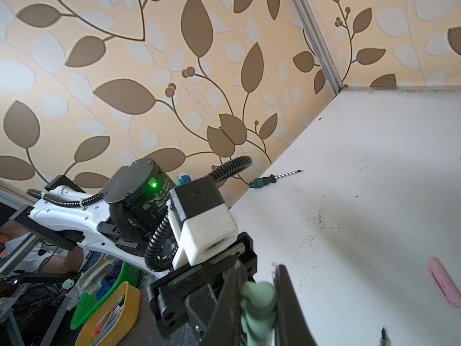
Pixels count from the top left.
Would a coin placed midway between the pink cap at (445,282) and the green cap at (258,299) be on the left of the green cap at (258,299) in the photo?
no
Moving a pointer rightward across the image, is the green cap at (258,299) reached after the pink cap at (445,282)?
no
